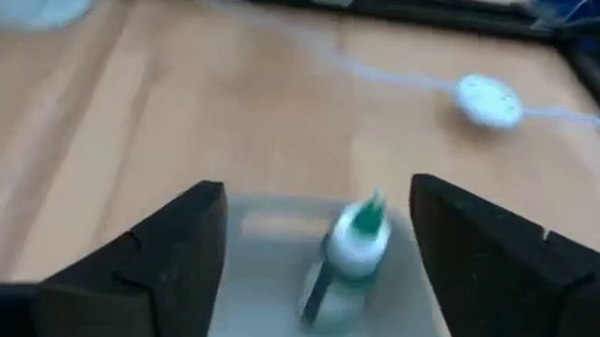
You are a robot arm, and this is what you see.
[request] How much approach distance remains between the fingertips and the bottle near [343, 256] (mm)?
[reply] 97 millimeters.
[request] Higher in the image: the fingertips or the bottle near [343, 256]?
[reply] The fingertips.
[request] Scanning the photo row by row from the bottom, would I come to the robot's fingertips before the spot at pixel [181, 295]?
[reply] No.
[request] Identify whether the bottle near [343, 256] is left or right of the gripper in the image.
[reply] Right.
